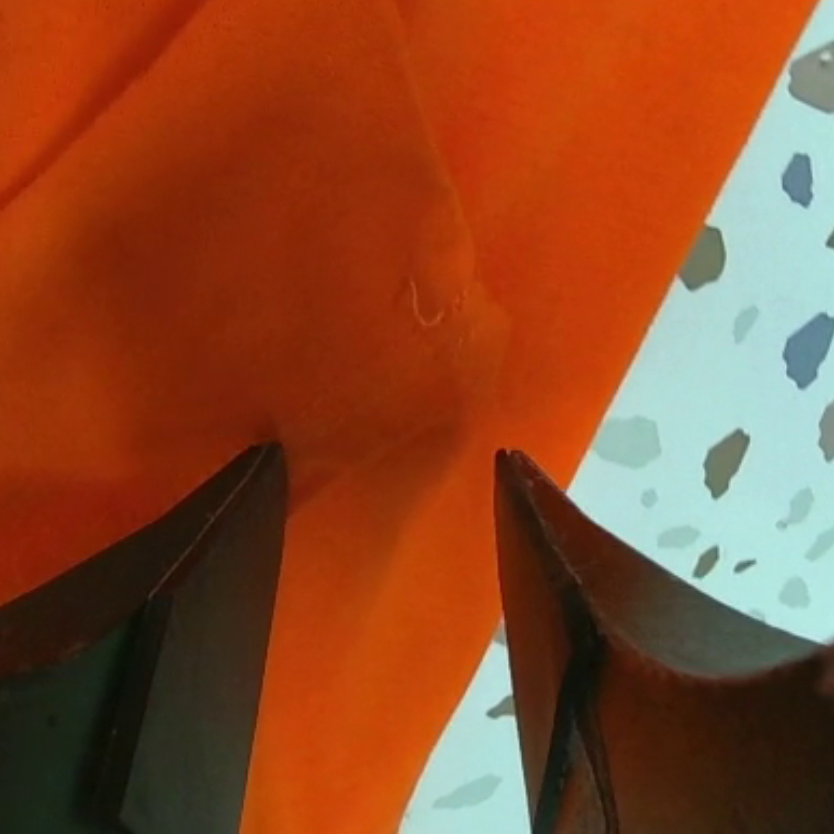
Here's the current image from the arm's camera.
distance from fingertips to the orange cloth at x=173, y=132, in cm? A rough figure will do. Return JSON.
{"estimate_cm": 7}
